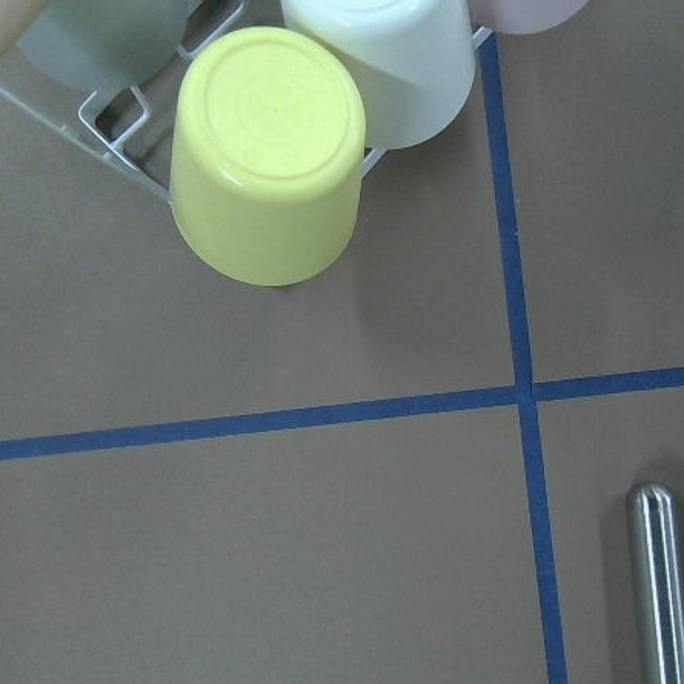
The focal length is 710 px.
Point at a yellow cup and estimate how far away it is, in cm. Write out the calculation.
Position in the image: (269, 114)
Edges: (174, 148), (360, 164)
Size in the image = √((360 − 174)² + (164 − 148)²) = 187 px
Real size ≈ 5.9 cm
Depth = focal length × real size ÷ size in the image = 710 × 5.9 ÷ 187 = 22.4 cm
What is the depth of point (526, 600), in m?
0.373
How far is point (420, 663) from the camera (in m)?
0.373
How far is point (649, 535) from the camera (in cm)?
35.9
